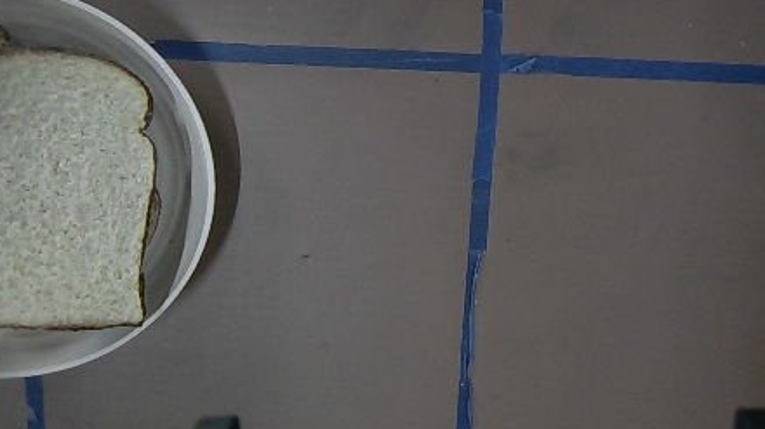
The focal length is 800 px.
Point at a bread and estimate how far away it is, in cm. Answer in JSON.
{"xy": [39, 157], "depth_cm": 39.8}
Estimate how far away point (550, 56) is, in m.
0.41
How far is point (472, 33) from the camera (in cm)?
41.3
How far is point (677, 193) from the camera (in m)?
0.43
